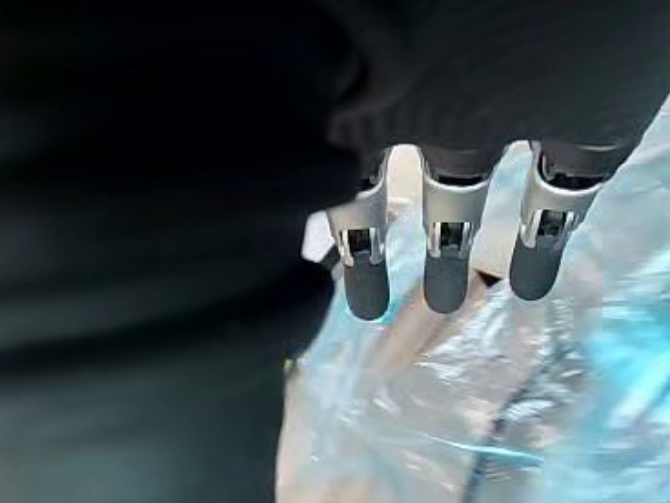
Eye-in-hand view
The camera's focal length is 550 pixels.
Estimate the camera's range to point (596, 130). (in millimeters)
~82 mm
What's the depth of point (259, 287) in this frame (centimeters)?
~5.9 cm
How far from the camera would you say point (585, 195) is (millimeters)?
~127 mm
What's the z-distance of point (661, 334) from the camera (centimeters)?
~15.4 cm
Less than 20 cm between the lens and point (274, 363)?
yes
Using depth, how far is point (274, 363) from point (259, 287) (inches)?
~0.4 in
